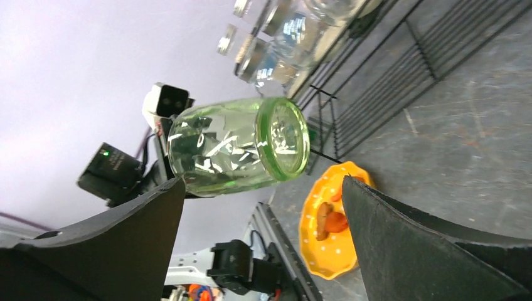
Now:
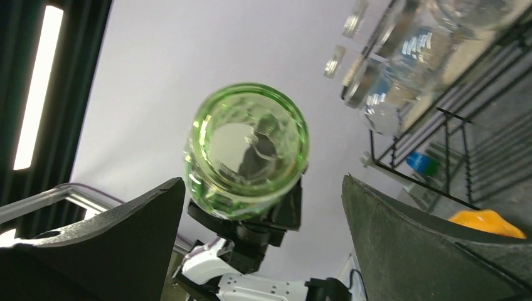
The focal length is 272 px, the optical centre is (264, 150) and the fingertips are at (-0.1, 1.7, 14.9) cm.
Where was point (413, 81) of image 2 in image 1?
[294, 58]
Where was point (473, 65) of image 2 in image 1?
[333, 46]
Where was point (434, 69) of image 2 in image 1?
[308, 51]
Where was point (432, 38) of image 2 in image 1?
[306, 22]
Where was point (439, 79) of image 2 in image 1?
[312, 58]
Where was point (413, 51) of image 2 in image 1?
[292, 31]
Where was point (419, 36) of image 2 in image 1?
[296, 19]
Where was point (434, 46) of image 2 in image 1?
[307, 30]
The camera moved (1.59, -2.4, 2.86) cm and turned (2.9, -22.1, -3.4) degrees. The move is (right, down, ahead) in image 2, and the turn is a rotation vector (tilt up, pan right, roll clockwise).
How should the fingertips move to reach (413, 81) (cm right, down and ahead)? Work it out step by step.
Match in image 1: (294, 58)
Lens distortion: small
Without the rotation = (294, 58) rotated by (-2.9, 22.1, 3.4) degrees = (415, 68)
Disparity in y = 68 - 81 = -13 px
Pixels from centre = 68 - 150 = -82 px
Depth = (focal length · move down - pixels from centre · move ahead) / disparity = (272 · (-2.4) - (-82) · 2.86) / (-13) = (-652.8 - (-234.52)) / (-13) = -418.28 / (-13) = 32.2 cm
Right of the camera ≈ 17.8 cm
Down from the camera ≈ -8.3 cm
Offset = (right, down, depth) - fingertips = (17.8, -8.3, 32.2) - (-0.1, 1.7, 14.9) = (17.9, -10.0, 17.3) cm
Between the fingers? no
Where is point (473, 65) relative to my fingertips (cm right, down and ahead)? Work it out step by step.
Match in image 1: (333, 46)
Lens distortion: small
Without the rotation = (333, 46) rotated by (-2.9, 22.1, 3.4) degrees = (469, 51)
Disparity in y = 51 - 65 = -14 px
Pixels from centre = 51 - 150 = -99 px
Depth = (focal length · move down - pixels from centre · move ahead) / disparity = (272 · (-2.4) - (-99) · 2.86) / (-14) = (-652.8 - (-283.14)) / (-14) = -369.66 / (-14) = 26.4 cm
Right of the camera ≈ 20.5 cm
Down from the camera ≈ -8.4 cm
Offset = (right, down, depth) - fingertips = (20.5, -8.4, 26.4) - (-0.1, 1.7, 14.9) = (20.6, -10.1, 11.5) cm
Between the fingers? no
